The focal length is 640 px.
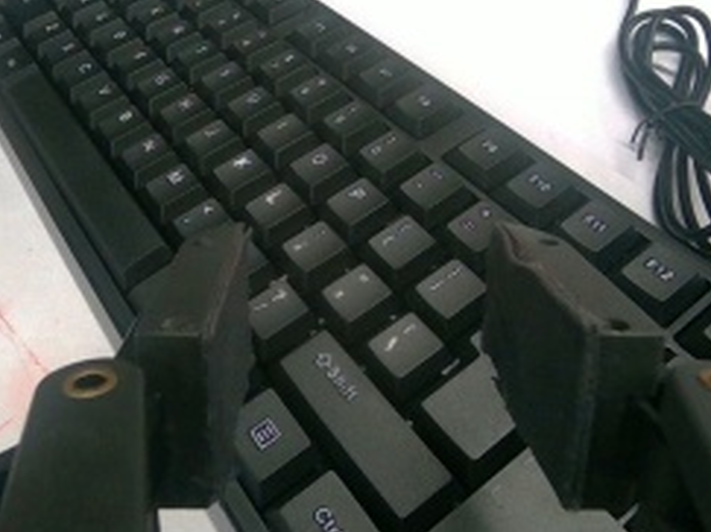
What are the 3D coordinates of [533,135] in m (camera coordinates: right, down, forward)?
(0.061, -0.045, 0.222)

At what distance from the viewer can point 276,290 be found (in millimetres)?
163

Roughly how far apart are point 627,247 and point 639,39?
0.113 metres

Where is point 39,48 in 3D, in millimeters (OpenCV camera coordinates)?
(-125, -86, 239)

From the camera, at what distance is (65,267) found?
198 millimetres

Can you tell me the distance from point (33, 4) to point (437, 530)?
0.261 m

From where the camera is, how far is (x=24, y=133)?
0.216 meters

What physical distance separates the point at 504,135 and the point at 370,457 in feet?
0.338

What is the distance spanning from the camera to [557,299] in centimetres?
8.0

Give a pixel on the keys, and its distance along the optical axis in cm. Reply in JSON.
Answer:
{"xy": [279, 138], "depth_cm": 19.5}

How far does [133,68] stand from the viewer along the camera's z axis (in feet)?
0.740

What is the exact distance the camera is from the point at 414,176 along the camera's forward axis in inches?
7.14

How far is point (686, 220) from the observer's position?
0.191 meters

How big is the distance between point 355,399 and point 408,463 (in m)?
0.018

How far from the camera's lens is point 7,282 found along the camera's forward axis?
0.196 m

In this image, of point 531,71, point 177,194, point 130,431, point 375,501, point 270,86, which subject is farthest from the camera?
point 531,71

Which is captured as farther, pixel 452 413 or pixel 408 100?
pixel 408 100

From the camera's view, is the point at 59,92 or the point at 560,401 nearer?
the point at 560,401

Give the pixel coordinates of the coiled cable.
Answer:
(697, 109)
